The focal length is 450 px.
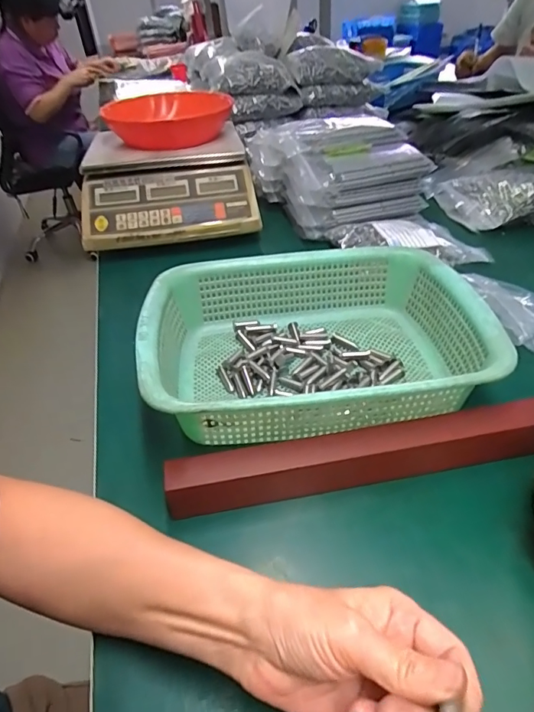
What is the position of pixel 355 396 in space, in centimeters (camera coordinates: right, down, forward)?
(6.2, 2.8, 31.7)

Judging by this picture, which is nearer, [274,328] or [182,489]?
[182,489]

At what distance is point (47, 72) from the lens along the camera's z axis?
5.255 feet

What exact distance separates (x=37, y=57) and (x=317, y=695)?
1964mm

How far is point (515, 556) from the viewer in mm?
314

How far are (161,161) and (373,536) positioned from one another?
1.902 ft

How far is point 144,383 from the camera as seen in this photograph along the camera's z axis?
0.327 metres

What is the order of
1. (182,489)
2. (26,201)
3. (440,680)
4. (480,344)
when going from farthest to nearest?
(26,201) → (480,344) → (182,489) → (440,680)

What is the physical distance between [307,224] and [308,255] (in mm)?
187

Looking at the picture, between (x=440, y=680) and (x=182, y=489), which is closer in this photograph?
(x=440, y=680)

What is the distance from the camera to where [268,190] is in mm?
733

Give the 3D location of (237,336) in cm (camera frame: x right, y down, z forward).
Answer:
(-3.1, -2.1, 47.7)

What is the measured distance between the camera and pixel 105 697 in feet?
0.812

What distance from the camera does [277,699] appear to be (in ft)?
0.702

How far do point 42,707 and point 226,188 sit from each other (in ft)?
2.106

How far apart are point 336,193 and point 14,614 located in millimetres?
896

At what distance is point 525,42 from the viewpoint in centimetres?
125.1

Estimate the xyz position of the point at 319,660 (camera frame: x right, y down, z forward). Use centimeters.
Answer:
(2.3, 13.5, 19.9)

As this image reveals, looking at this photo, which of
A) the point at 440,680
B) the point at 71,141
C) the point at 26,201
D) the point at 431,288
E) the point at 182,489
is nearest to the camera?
the point at 440,680

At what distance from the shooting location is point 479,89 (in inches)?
39.99

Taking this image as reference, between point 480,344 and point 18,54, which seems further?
point 18,54

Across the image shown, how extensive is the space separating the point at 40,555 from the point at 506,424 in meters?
0.333

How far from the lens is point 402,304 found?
1.641 feet
